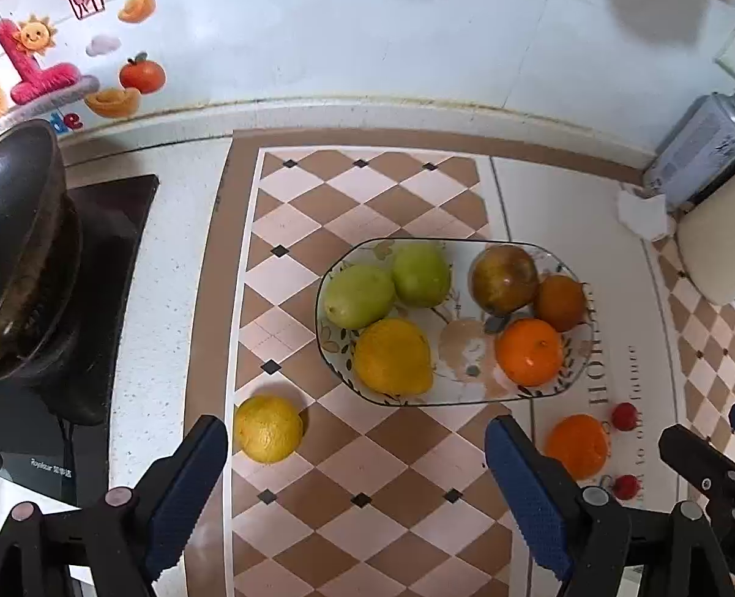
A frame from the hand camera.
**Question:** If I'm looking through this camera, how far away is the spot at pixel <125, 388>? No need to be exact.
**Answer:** Measured from the camera, the spot at pixel <125, 388> is 12 in away.

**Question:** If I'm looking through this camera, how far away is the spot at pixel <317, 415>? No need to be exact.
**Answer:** Measured from the camera, the spot at pixel <317, 415> is 13 in away.

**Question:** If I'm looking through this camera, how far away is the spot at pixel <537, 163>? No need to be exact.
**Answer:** Measured from the camera, the spot at pixel <537, 163> is 18 in away.

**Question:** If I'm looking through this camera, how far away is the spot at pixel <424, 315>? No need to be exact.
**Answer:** Measured from the camera, the spot at pixel <424, 315> is 14 in away.

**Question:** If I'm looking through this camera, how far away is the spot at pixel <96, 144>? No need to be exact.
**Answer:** Measured from the camera, the spot at pixel <96, 144> is 16 in away.

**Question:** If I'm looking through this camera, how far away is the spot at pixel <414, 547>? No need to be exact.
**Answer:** Measured from the camera, the spot at pixel <414, 547> is 11 in away.

